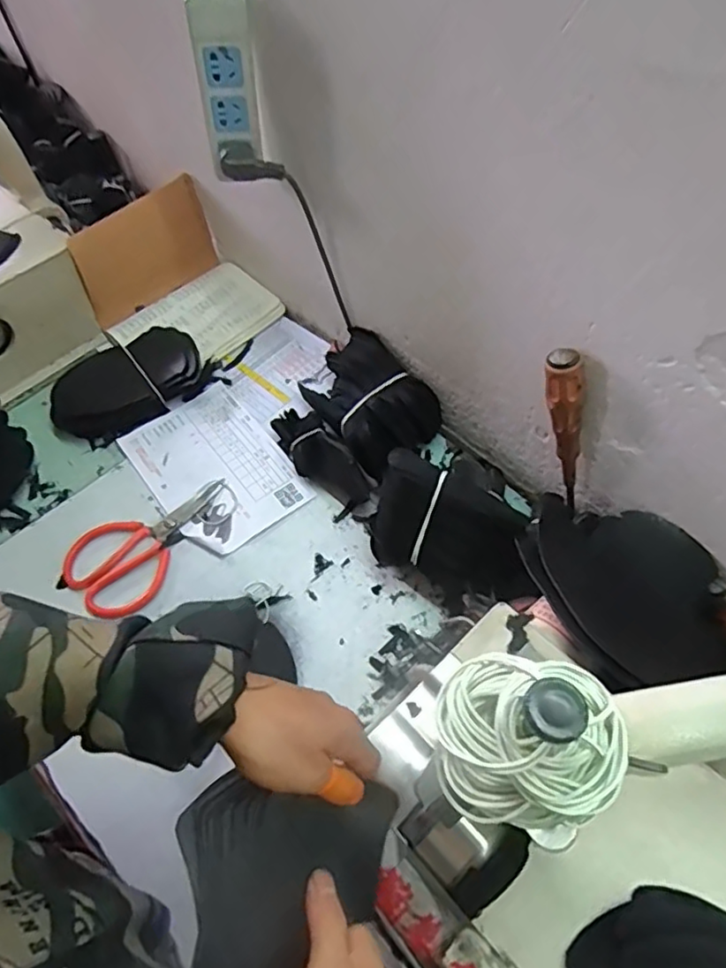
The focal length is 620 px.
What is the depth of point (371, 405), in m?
0.68
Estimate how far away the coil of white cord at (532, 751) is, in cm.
24.7
